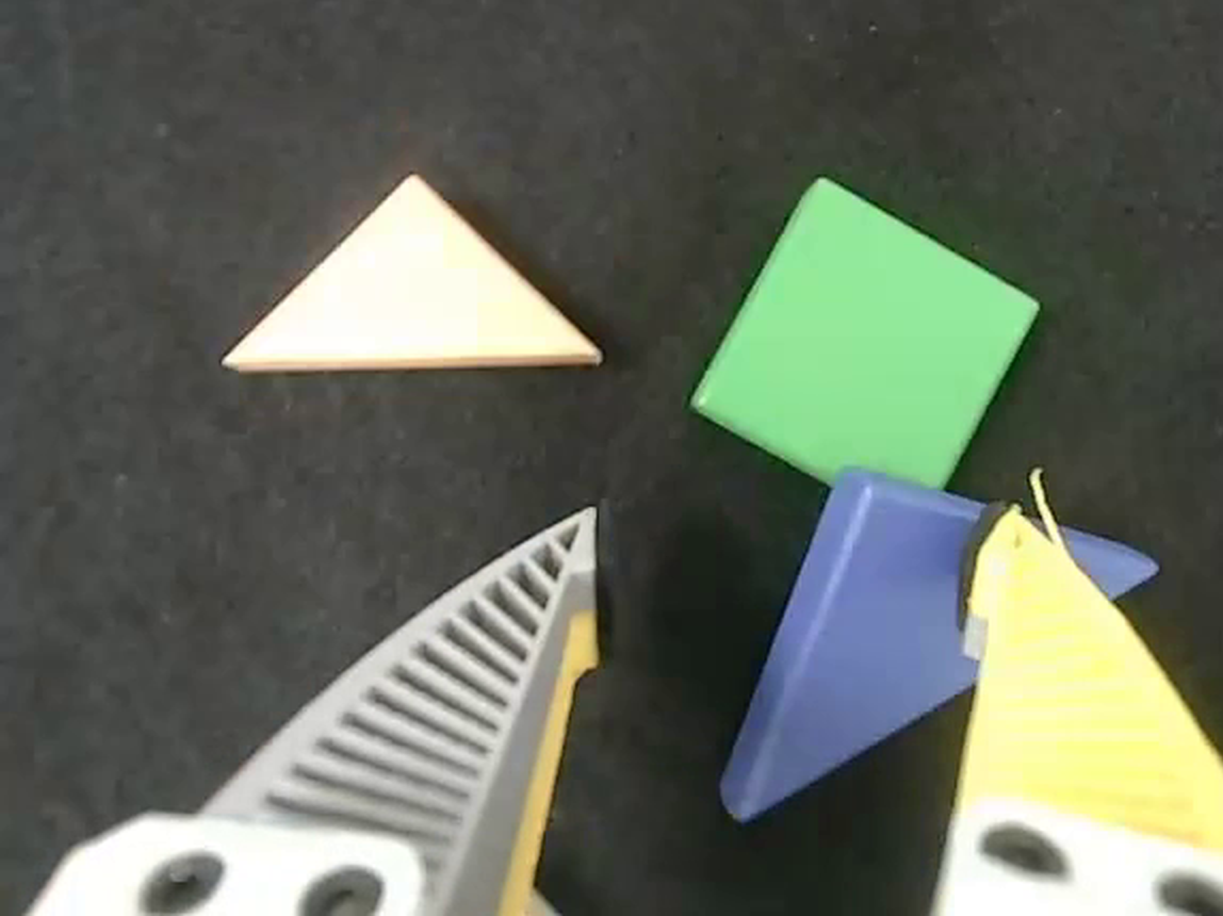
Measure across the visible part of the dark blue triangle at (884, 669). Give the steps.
Actual span ≈ 2.4 cm
Opposite edges: (779, 630), (954, 696)
Span in pixels = √((954 − 779)² + (696 − 630)²) = 187 px
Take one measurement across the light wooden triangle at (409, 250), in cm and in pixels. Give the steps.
Actual span ≈ 2.5 cm
Opposite edges: (408, 177), (412, 367)
Span in pixels = √((412 − 408)² + (367 − 177)²) = 190 px
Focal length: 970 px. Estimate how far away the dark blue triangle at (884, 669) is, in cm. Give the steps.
Distance = focal length × actual span ÷ span in pixels = 970 × 2.4 ÷ 187 = 12.4 cm
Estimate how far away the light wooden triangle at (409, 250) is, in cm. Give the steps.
Distance = focal length × actual span ÷ span in pixels = 970 × 2.5 ÷ 190 = 12.8 cm
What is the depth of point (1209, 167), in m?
0.131
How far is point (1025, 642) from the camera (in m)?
0.098
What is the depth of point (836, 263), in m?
0.126
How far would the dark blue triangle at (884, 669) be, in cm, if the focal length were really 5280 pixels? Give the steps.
Distance = focal length × actual span ÷ span in pixels = 5280 × 2.4 ÷ 187 = 67.8 cm
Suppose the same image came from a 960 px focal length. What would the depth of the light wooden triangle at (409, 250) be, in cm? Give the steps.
Distance = focal length × actual span ÷ span in pixels = 960 × 2.5 ÷ 190 = 12.6 cm
